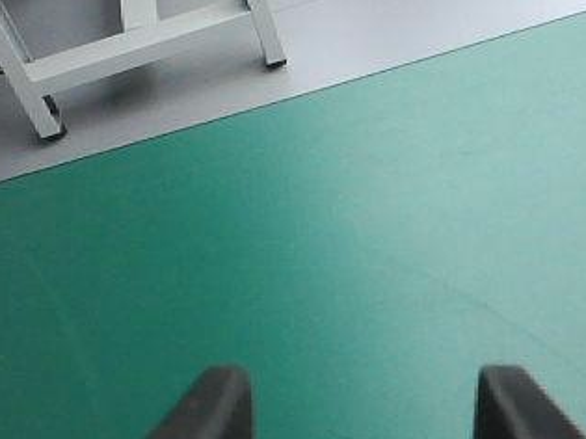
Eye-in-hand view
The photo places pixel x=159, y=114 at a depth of 2.2m.
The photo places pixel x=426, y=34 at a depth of 2.2m.
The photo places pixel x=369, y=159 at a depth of 0.6m.
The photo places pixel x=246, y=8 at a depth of 2.3m.
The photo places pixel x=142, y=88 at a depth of 2.3m.
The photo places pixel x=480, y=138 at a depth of 0.6m.
